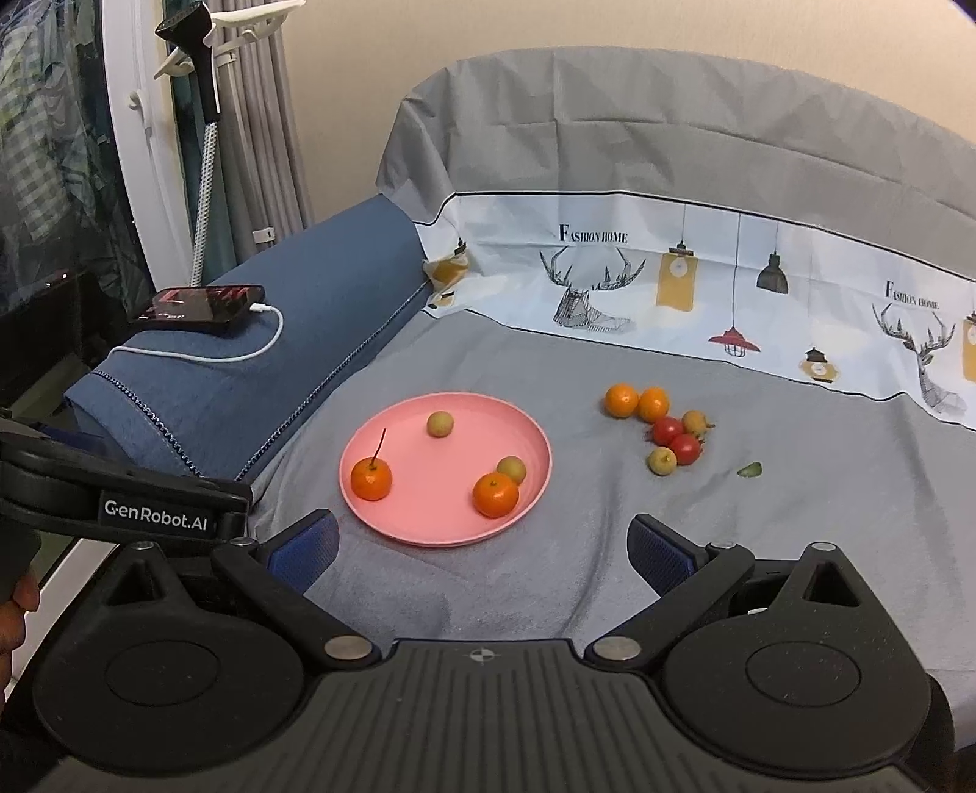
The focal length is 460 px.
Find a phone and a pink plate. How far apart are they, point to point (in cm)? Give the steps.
Phone: at (202, 307), depth ≈ 39.6 cm
Pink plate: at (391, 525), depth ≈ 38.3 cm
Offset in the image plane ≈ 29.2 cm
Depth offset = 39.6 - 38.3 = 1.3 cm
Total distance = √(offset in the image plane² + depth offset²) = √(29.2² + 1.3²) = 29.2 cm
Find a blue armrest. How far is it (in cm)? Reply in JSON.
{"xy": [257, 377], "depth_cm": 40.6}
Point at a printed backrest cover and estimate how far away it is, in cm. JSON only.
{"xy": [702, 274], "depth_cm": 66.0}
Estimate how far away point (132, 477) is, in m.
0.103
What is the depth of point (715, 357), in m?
0.568
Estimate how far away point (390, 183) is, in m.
0.762
